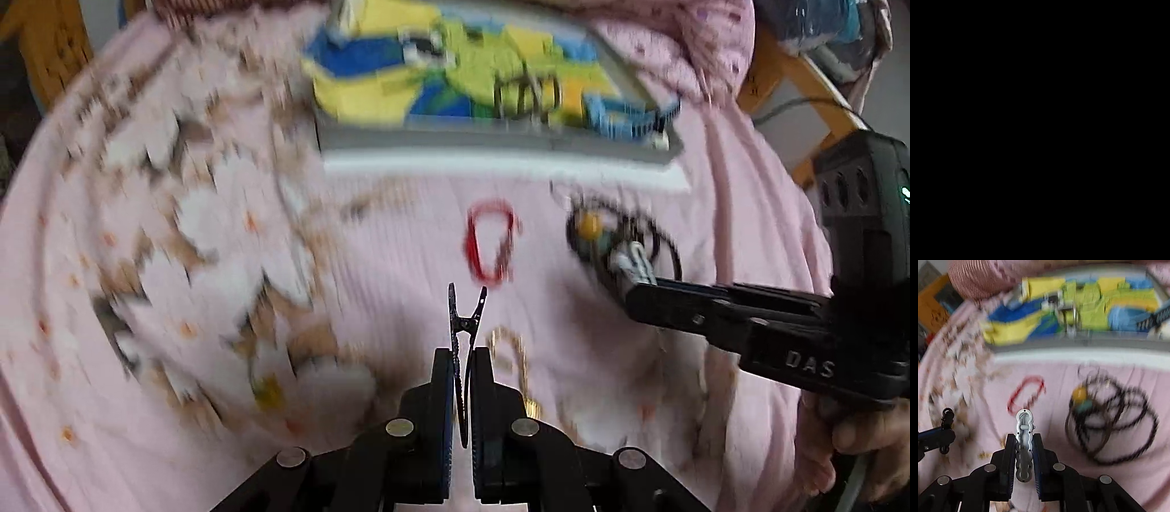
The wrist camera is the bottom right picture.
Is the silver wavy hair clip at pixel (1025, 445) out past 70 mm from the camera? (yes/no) Yes
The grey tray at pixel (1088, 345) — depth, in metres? 0.203 m
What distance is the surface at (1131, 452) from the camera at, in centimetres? 12.6 cm
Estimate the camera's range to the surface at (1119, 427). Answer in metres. 0.144 m
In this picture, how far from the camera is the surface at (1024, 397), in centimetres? 20.9 cm
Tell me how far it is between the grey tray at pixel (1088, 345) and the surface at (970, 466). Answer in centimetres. 24.1 cm
